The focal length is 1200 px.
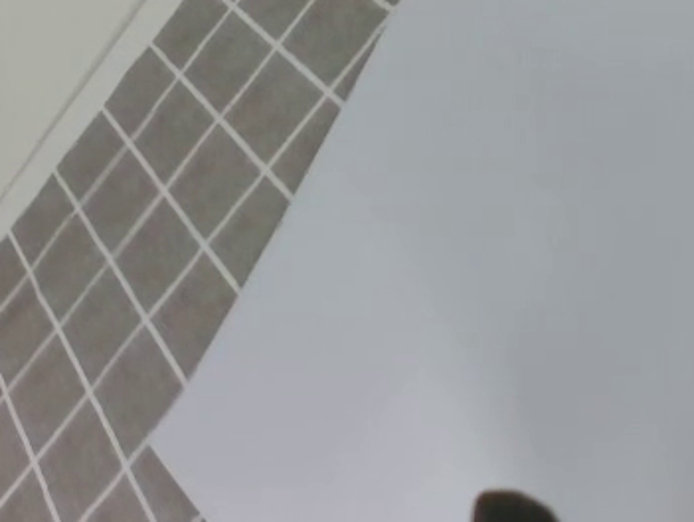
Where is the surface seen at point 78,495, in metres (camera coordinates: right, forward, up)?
(-0.100, 0.443, -0.088)

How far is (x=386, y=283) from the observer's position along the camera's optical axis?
0.375 meters

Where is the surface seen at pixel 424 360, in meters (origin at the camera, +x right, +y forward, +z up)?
(0.022, 0.354, -0.029)

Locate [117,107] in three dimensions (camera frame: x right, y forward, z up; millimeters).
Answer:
(-105, 545, 70)

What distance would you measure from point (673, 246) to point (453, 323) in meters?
0.067

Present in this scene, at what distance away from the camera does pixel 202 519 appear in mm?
394

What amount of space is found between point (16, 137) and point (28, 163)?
0.093ft

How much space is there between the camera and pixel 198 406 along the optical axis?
41.5 cm

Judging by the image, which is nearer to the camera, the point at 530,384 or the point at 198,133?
the point at 530,384

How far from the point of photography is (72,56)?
0.604 meters

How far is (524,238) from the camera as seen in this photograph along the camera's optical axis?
34.9 centimetres

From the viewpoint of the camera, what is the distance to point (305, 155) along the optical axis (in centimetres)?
44.2

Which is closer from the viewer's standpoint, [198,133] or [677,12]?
[677,12]

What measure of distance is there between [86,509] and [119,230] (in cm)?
12.1

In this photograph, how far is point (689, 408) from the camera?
0.972 feet

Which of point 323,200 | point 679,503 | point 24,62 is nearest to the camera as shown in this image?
point 679,503

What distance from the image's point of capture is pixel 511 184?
360mm

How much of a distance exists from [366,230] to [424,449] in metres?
0.081

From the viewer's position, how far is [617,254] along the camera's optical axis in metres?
0.328

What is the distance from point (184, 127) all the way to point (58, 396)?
12.3cm

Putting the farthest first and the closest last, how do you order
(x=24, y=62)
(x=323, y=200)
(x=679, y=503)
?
1. (x=24, y=62)
2. (x=323, y=200)
3. (x=679, y=503)

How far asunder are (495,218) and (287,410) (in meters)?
0.090

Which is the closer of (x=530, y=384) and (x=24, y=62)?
(x=530, y=384)
